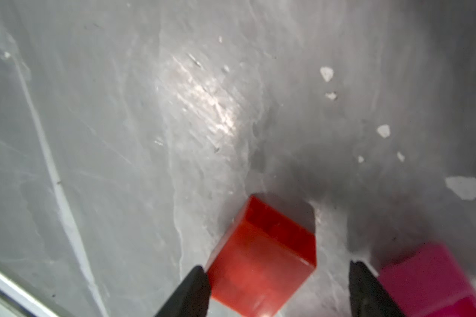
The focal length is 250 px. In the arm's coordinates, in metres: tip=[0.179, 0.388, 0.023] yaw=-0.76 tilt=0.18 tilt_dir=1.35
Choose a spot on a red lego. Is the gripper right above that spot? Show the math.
Red lego: at (261, 262)
Going straight down, the gripper lands at: (282, 280)
Error right in the image: about -0.008 m
Error up in the image: about 0.009 m
Image right, in the arm's axes = (cos(yaw), sin(yaw)) = (cos(-0.76), sin(-0.76)) = (0.725, -0.689)
Image up, in the arm's axes = (-sin(yaw), cos(yaw)) = (0.689, 0.725)
Move = error right * image right + error up * image up = -0.008 * (0.725, -0.689) + 0.009 * (0.689, 0.725) = (0.000, 0.012) m
Target = tip + move = (0.179, 0.388) + (0.000, 0.012) = (0.179, 0.400) m
Length of the move = sqrt(0.000^2 + 0.012^2) = 0.012 m
Lined up (within 0.02 m)? 0.012 < 0.02, so yes
